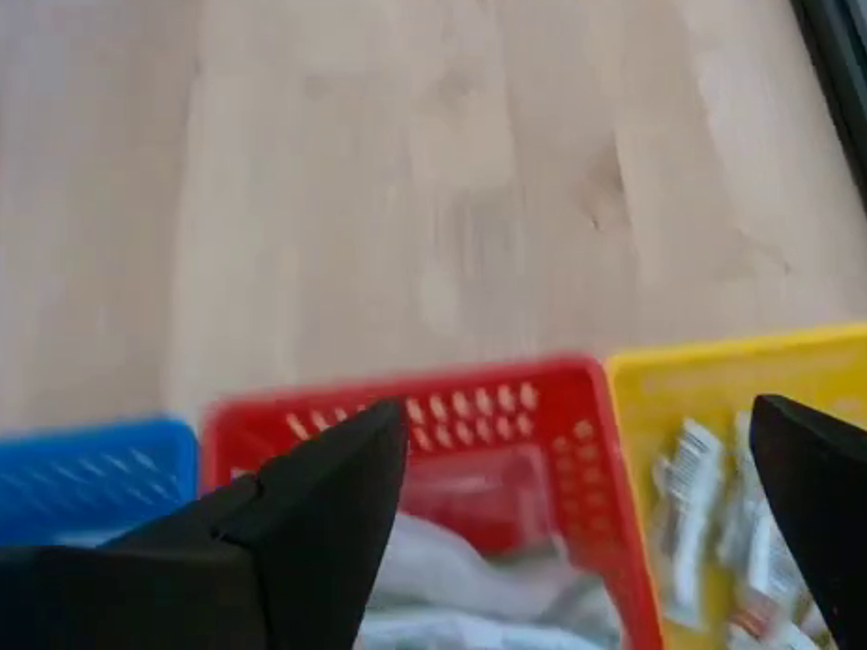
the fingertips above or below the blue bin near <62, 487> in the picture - above
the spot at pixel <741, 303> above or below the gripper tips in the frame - above
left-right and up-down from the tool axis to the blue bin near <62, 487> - 0.146 m left, 0.055 m down
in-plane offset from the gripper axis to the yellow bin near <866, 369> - 0.109 m right, 0.034 m down
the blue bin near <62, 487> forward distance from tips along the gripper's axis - 0.054 m
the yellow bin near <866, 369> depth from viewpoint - 0.206 m
